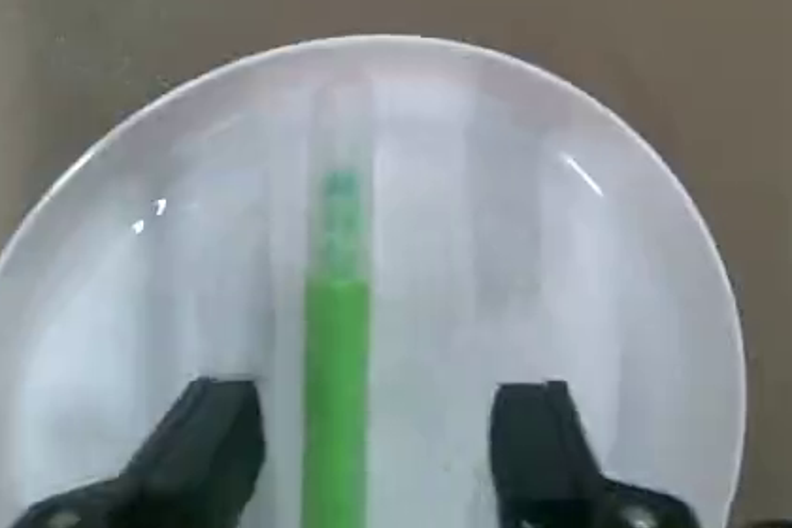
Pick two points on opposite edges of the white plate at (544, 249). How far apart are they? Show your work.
Real size ≈ 17.6 cm
Edge pixels: (2, 255), (743, 384)
Size in the image = √((743 − 2)² + (384 − 255)²) = 752 px
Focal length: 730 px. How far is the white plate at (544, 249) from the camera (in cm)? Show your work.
Depth = focal length × real size ÷ size in the image = 730 × 17.6 ÷ 752 = 17.1 cm
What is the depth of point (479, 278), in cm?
17.7
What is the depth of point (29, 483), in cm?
15.6
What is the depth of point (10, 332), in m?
0.151
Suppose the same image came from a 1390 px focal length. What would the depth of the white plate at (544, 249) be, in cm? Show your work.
Depth = focal length × real size ÷ size in the image = 1390 × 17.6 ÷ 752 = 32.5 cm
